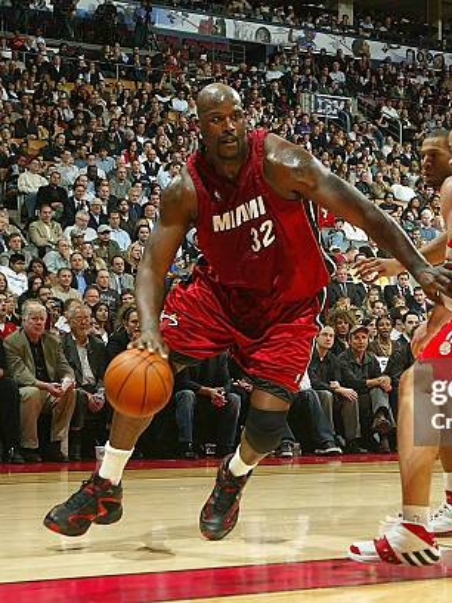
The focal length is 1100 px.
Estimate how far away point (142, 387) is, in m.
3.62
